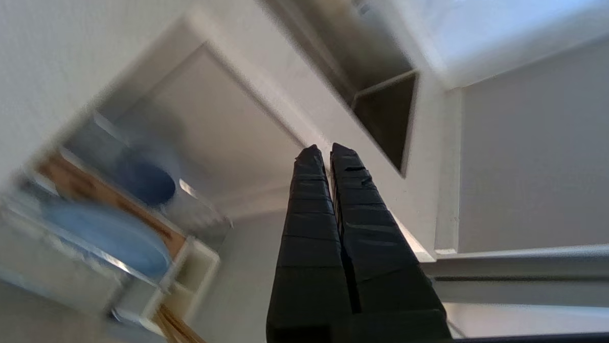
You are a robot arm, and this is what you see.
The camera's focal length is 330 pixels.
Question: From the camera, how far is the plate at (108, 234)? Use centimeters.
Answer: Roughly 52.2 centimeters.

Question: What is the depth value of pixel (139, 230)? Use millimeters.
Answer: Roughly 520 millimeters.

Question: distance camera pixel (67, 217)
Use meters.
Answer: Roughly 0.508 meters.

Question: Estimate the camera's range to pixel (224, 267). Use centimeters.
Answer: Roughly 70.0 centimeters.

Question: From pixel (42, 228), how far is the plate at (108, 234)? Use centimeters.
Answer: Roughly 10.8 centimeters.

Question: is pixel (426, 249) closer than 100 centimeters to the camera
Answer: Yes.

